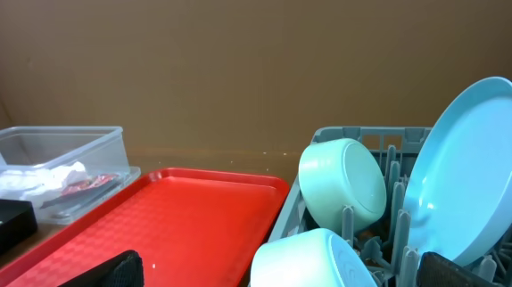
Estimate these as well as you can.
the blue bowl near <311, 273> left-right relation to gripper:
right
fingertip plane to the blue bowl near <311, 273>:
0.053 metres
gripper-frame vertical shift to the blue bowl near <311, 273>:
0.058 metres down
